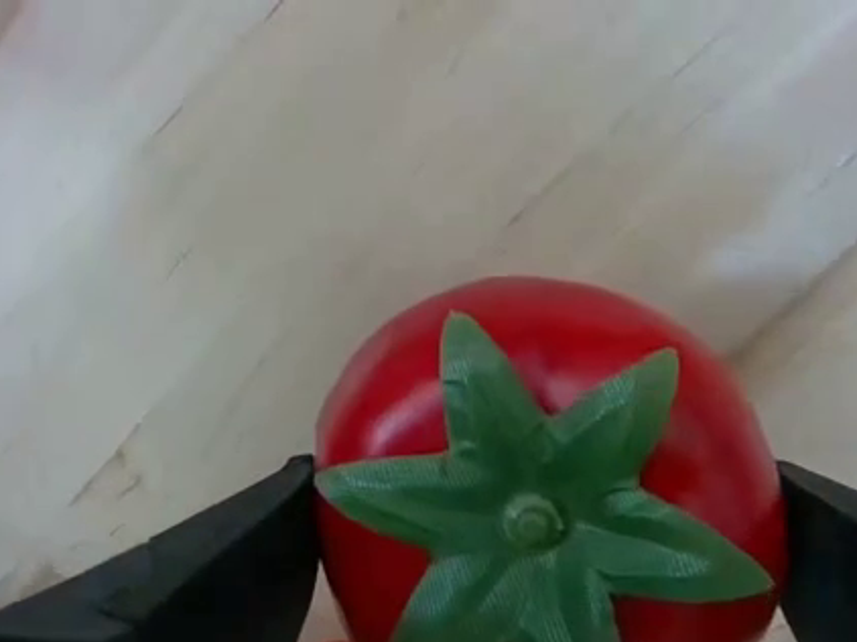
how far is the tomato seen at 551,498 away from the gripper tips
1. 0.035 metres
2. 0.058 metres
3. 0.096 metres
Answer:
1
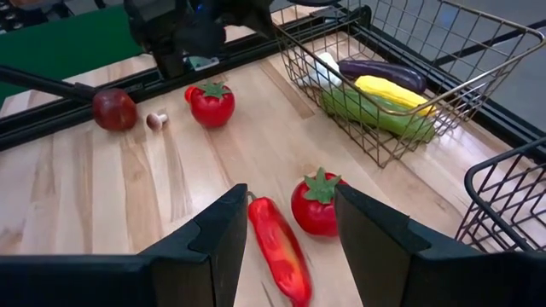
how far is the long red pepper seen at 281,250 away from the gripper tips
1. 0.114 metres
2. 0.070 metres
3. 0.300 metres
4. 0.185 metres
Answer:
4
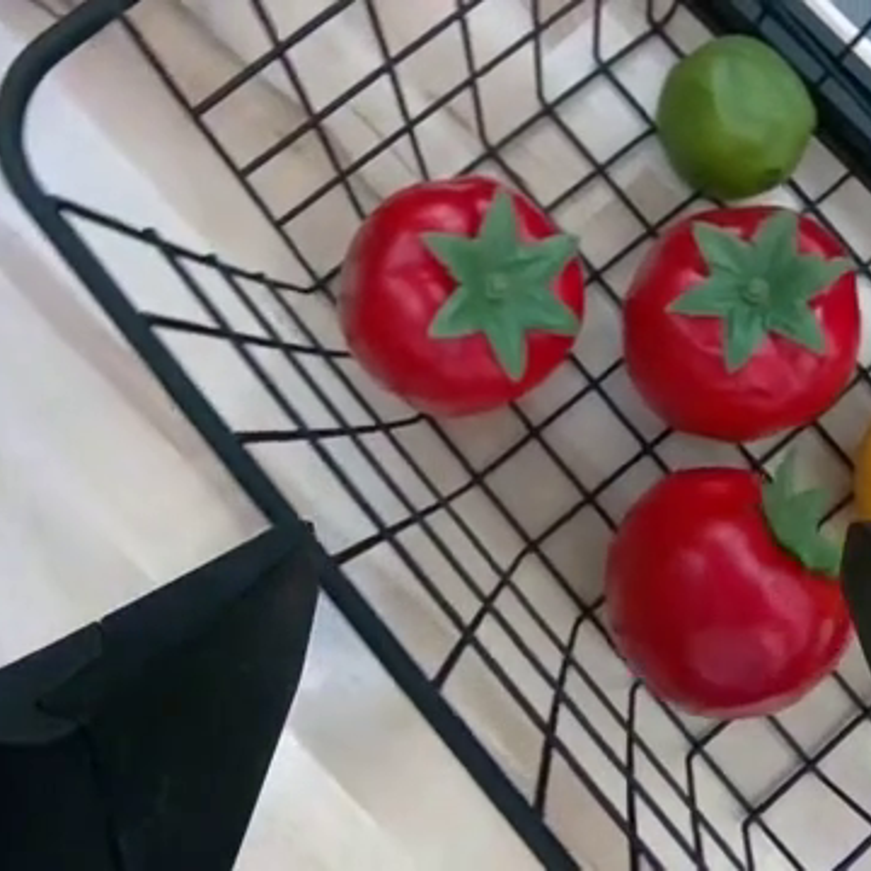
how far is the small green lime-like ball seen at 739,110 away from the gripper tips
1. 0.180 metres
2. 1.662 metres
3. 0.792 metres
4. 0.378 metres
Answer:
1
